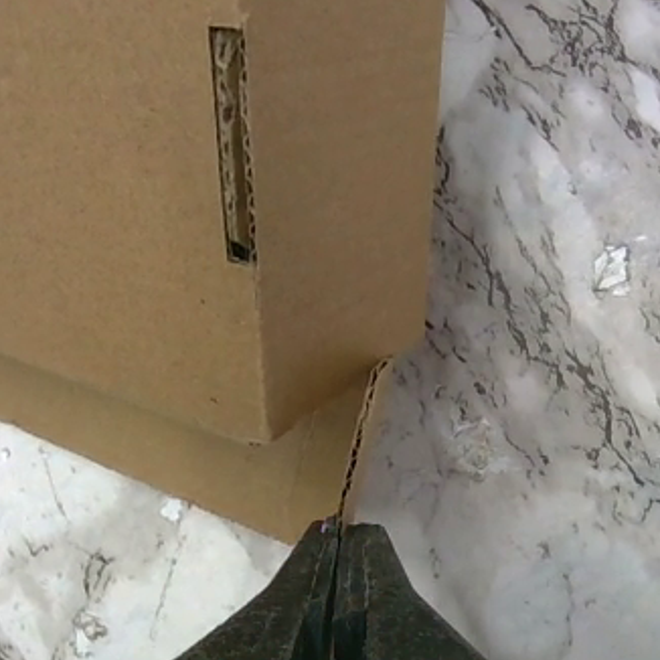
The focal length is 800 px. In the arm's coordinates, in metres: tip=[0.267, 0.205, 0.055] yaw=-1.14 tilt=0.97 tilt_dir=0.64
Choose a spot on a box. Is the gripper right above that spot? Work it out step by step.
Box: at (33, 152)
Going straight down, the gripper lands at: (399, 525)
Offset right in the image ≈ -0.038 m
Offset up in the image ≈ 0.061 m
Image right, in the arm's axes = (cos(yaw), sin(yaw)) = (cos(-1.14), sin(-1.14)) = (0.418, -0.909)
Image up, in the arm's axes = (-sin(yaw), cos(yaw)) = (0.909, 0.418)
Move = offset right · image right + offset up · image up = -0.038 · (0.418, -0.909) + 0.061 · (0.909, 0.418) = (0.040, 0.060) m
New position = tip + move = (0.267, 0.205) + (0.040, 0.060) = (0.307, 0.265) m
Length of the move = √(0.040² + 0.060²) = 0.072 m
Lined up (within 0.02 m)? 0.072 ≥ 0.02, so no
